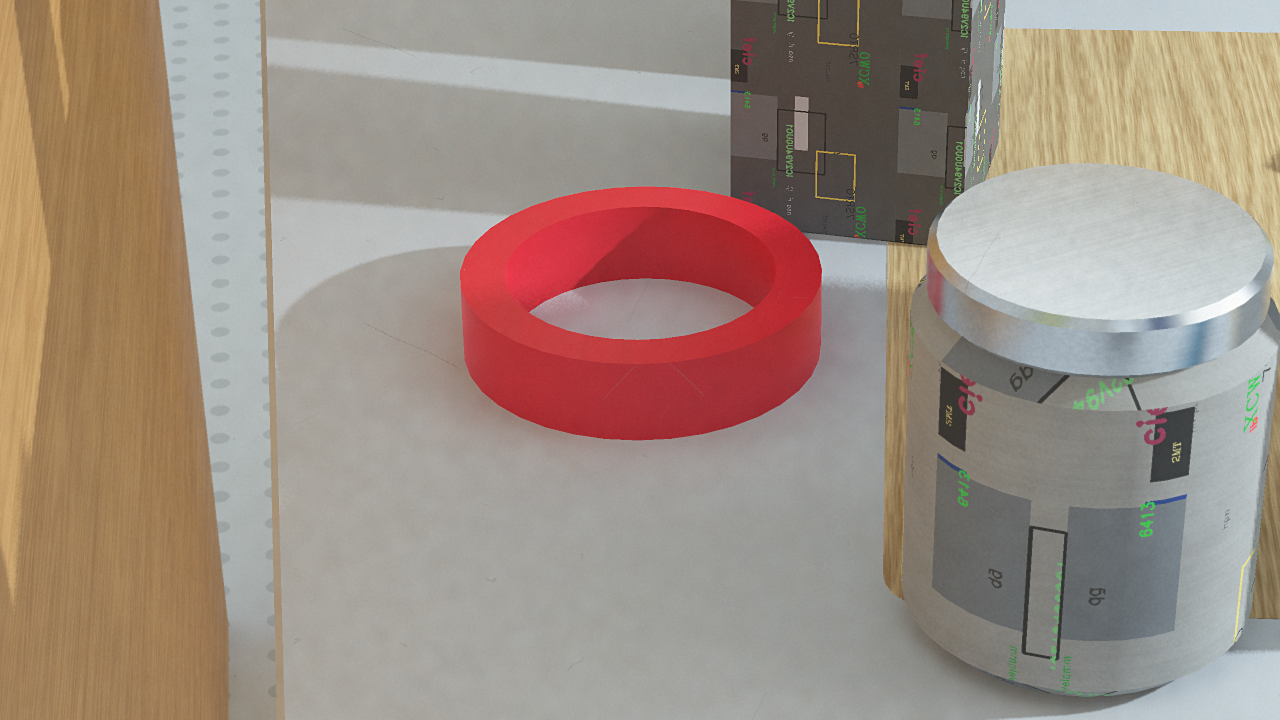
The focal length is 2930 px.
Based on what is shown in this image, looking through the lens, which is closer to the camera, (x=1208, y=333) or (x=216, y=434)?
(x=1208, y=333)

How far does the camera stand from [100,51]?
1207 millimetres

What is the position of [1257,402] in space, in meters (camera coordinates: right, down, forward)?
(0.139, 0.010, 0.661)

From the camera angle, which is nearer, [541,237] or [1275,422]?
[1275,422]

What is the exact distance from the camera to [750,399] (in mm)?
795

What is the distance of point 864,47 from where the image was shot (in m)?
0.851

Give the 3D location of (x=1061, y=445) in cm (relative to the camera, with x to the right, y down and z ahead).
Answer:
(9.3, 1.9, 64.9)

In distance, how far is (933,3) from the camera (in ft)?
2.751

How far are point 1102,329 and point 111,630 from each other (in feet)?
1.711

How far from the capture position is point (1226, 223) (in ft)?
2.210

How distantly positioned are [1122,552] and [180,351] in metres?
0.989

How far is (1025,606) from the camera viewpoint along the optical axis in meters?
0.674

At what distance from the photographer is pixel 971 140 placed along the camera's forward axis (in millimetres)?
869

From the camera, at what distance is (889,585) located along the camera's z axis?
731 mm

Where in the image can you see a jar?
(1088, 427)

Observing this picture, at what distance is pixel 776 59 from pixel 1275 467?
0.193 metres

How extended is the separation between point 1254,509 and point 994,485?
0.066 meters
